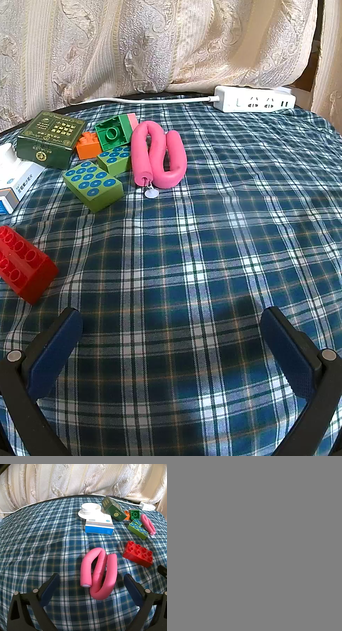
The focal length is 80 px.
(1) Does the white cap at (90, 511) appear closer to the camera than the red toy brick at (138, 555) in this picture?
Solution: nope
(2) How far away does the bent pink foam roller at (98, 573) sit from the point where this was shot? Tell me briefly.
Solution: I'd say 10.4 cm.
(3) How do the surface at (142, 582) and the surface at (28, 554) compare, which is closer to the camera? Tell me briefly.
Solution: The surface at (142, 582), I think.
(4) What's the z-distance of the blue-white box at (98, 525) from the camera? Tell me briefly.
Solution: I'd estimate 16.4 cm.
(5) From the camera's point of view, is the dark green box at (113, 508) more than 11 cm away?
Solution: yep
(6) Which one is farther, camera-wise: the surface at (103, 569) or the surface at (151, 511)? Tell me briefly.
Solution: The surface at (151, 511), I'd say.
